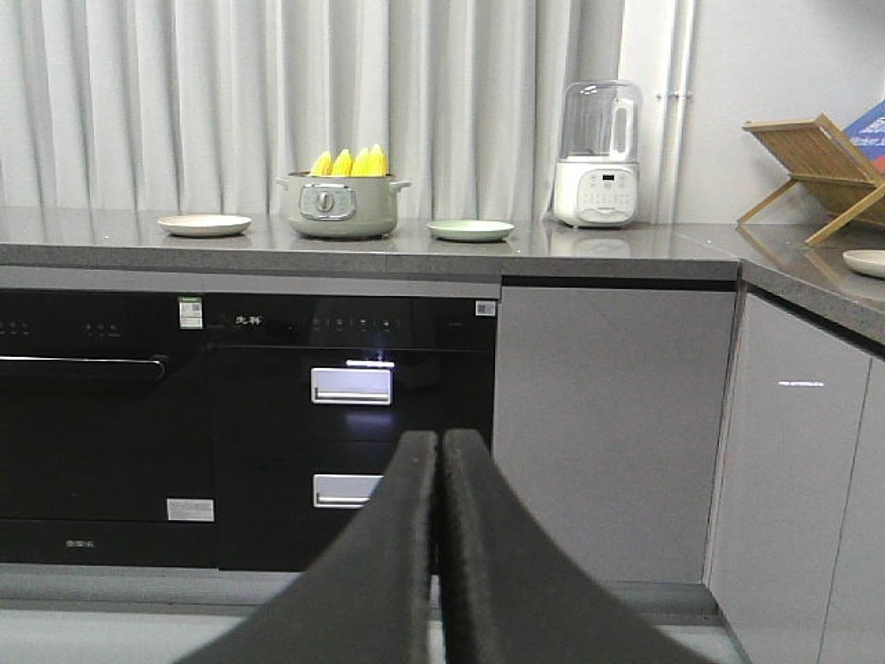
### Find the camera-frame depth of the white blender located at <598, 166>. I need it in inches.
approximately 67.5 inches

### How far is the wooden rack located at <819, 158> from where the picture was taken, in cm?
approximately 159.3 centimetres

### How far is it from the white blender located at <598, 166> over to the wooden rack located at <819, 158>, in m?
approximately 0.493 metres

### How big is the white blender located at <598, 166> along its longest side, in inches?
approximately 14.8 inches

